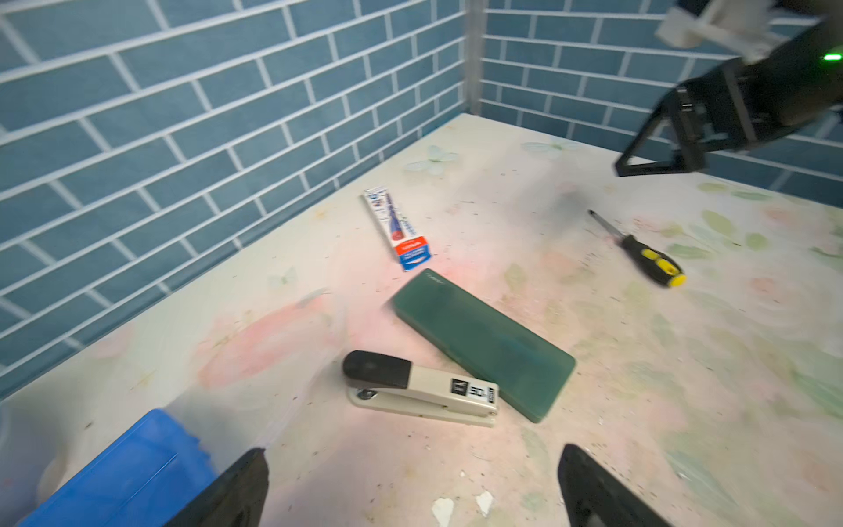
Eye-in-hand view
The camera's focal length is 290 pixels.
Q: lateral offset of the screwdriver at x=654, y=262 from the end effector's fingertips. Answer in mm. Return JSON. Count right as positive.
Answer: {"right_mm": 291}
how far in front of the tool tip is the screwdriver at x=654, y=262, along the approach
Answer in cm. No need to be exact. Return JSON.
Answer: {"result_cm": 26}
